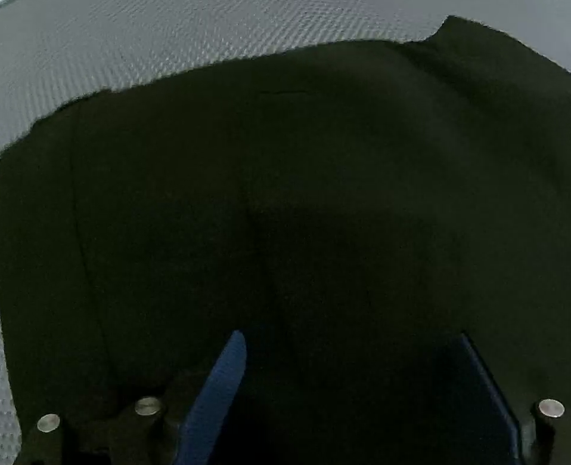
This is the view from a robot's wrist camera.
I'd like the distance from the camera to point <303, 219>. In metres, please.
0.127 metres
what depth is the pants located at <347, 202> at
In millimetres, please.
129 millimetres
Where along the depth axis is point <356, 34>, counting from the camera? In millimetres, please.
218 millimetres
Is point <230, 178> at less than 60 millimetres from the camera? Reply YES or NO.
NO
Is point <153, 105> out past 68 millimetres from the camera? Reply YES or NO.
YES
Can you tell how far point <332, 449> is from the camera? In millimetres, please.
108 millimetres
